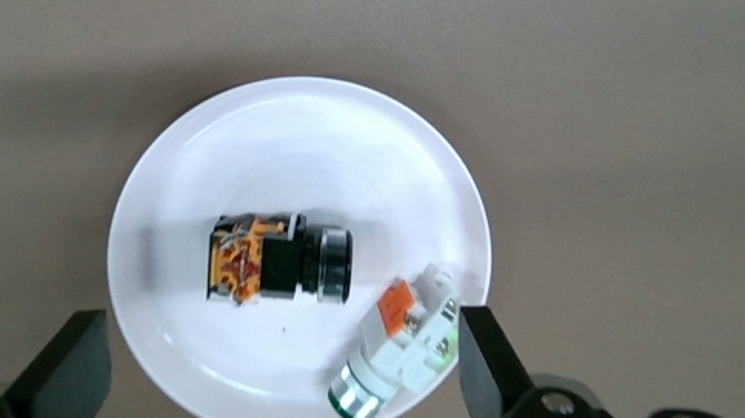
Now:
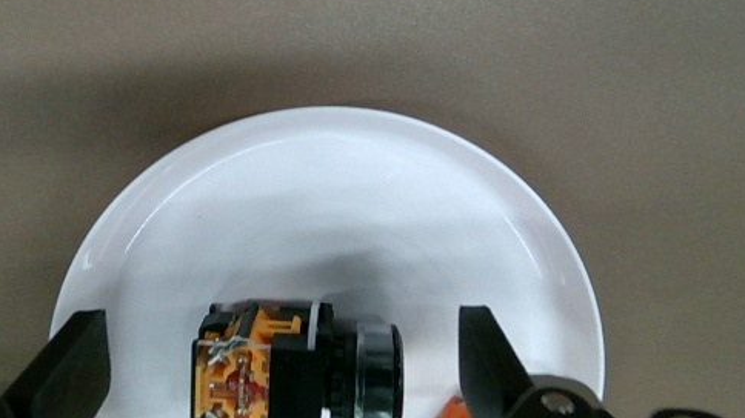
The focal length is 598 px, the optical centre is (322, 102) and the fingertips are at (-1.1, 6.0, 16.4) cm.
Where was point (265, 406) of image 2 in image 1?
[258, 278]
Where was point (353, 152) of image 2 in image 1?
[324, 110]
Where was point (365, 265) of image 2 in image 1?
[330, 189]
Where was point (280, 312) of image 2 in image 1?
[269, 220]
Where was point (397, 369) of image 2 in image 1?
[348, 257]
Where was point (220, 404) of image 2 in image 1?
[228, 277]
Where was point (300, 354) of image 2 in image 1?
[283, 243]
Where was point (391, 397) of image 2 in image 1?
[343, 273]
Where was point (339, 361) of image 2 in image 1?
[309, 250]
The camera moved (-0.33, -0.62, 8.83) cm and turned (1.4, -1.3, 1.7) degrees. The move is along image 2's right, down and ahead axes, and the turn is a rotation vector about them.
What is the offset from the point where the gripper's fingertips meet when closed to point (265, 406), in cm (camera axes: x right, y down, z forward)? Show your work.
Match in image 1: (258, 278)
Lens distortion: small
Without the rotation = (258, 278) rotated by (-1.4, 1.3, -1.7) degrees = (277, 295)
Shift in y = 295 - 406 = -111 px
Pixels from centre = 295 - 102 = 193 px
Depth = (focal length * move down - pixels from centre * move ahead) / shift = (598 * (-0.62) - 193 * 8.83) / (-111) = (-370.76 - 1704.19) / (-111) = -2074.95 / (-111) = 18.7 cm
Right of the camera = (x - centre x) * depth / focal length = (265 - 322) * 18.7 / 598 = -1.8 cm
Down from the camera = (y - centre y) * depth / focal length = (406 - 102) * 18.7 / 598 = 9.5 cm
Offset = (right, down, depth) - fingertips = (-1.8, 9.5, 18.7) - (-1.1, 6.0, 16.4) = (-0.7, 3.5, 2.3) cm
If I closed now, would that point be between the fingertips? no
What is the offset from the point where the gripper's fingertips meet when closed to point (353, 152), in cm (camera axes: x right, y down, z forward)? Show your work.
Match in image 1: (324, 110)
Lens distortion: small
Without the rotation = (324, 110) rotated by (-1.4, 1.3, -1.7) degrees = (338, 124)
Shift in y = 124 - 152 = -28 px
Pixels from centre = 124 - 102 = 22 px
Depth = (focal length * move down - pixels from centre * move ahead) / shift = (598 * (-0.62) - 22 * 8.83) / (-28) = (-370.76 - 194.26) / (-28) = -565.02 / (-28) = 20.2 cm
Right of the camera = (x - centre x) * depth / focal length = (353 - 322) * 20.2 / 598 = 1.0 cm
Down from the camera = (y - centre y) * depth / focal length = (152 - 102) * 20.2 / 598 = 1.7 cm
Offset = (right, down, depth) - fingertips = (1.0, 1.7, 20.2) - (-1.1, 6.0, 16.4) = (2.1, -4.3, 3.8) cm
If I closed now, would that point be between the fingertips? no
